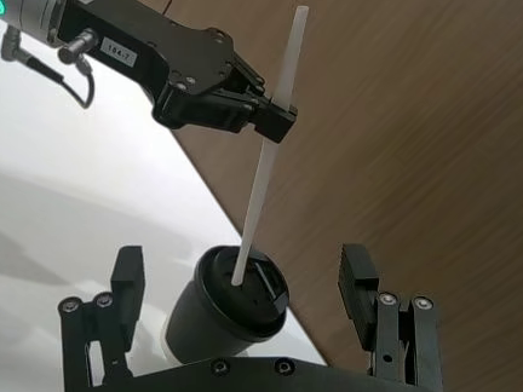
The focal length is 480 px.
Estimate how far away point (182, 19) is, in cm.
69.9
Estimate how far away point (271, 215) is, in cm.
59.1
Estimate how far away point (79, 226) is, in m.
0.482
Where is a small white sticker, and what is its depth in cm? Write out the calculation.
Position in the image: (109, 46)
Edges: (102, 44), (134, 60)
Size in pixels = sqrt((134 - 102)^2 + (60 - 44)^2) = 36 px
Actual size ≈ 2.0 cm
Depth = focal length * actual size / size in pixels = 480 * 2.0 / 36 = 26.7 cm
